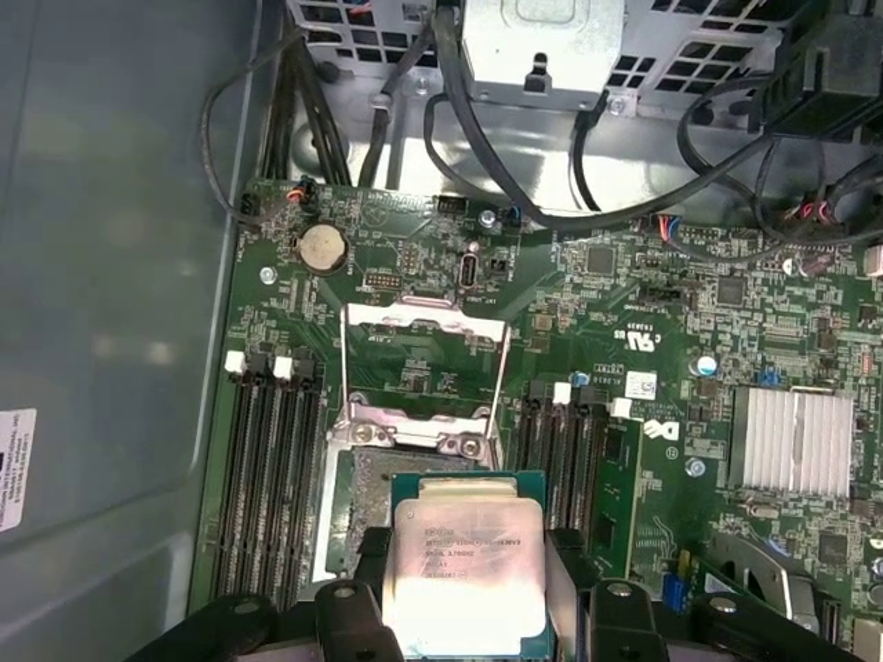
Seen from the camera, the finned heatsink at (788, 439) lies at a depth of 22.3 centimeters.
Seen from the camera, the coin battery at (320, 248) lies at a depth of 23.8 centimeters.
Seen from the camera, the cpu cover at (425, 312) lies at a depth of 24.0 centimeters.
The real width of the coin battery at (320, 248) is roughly 2.2 centimeters.
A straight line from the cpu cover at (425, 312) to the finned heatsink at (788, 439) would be 16.0 centimeters long.
